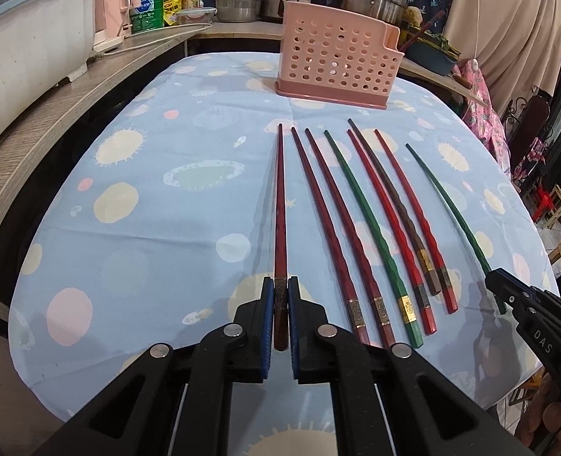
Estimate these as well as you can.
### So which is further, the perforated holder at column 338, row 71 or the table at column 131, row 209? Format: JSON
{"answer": "perforated holder"}

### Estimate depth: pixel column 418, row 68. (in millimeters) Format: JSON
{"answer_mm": 579}

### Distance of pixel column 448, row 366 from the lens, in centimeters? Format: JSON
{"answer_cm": 12.4}

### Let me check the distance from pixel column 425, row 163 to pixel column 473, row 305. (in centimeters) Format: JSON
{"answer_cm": 18.5}

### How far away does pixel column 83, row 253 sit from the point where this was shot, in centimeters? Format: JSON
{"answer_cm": 14.6}

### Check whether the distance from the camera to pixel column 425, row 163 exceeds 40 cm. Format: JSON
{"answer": false}

